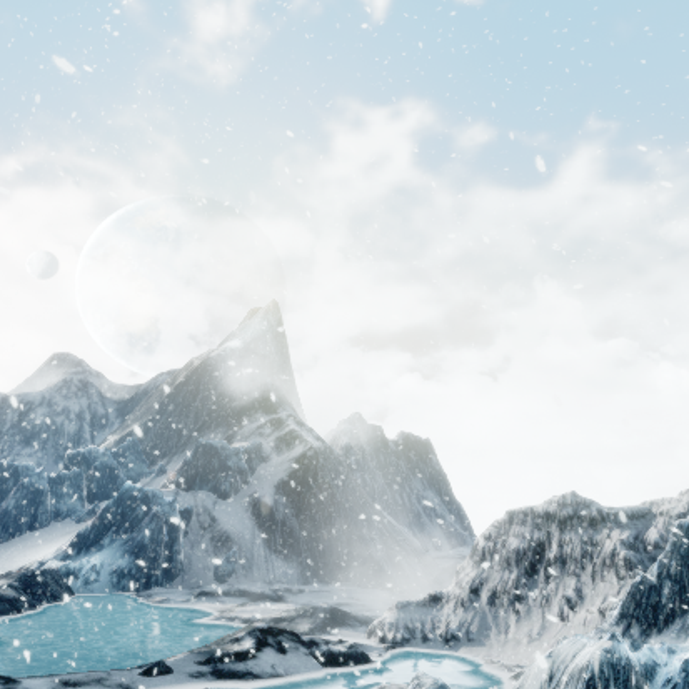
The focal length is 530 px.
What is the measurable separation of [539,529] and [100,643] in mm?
15985

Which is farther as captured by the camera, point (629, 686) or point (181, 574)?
point (181, 574)

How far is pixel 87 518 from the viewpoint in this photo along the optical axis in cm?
4294

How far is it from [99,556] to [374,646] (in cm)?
2068

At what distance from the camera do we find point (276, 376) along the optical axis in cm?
6443

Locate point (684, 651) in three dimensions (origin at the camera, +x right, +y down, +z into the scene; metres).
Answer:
(7.53, 6.80, 12.73)

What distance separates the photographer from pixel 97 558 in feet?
105

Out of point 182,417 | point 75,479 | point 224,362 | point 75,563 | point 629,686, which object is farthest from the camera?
point 224,362

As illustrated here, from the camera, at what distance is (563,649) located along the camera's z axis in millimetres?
12944

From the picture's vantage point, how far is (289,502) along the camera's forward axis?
139 ft

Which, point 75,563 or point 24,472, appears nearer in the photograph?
point 75,563

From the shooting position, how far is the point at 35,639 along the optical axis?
17.6 m

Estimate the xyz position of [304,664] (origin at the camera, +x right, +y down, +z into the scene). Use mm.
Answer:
(-1067, 8206, 14555)

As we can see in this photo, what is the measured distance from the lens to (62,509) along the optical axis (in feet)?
145

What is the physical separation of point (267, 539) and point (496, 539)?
21.2m

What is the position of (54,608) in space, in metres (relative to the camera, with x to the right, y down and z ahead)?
(-12.65, 11.42, 24.13)

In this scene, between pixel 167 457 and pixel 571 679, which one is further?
pixel 167 457

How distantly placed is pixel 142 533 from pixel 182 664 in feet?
74.4

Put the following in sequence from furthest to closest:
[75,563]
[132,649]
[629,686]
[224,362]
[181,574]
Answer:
[224,362], [181,574], [75,563], [132,649], [629,686]

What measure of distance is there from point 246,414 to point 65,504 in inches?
749

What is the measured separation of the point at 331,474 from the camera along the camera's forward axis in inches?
1790

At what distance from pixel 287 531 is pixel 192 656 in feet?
87.4

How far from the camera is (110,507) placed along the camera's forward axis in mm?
35593
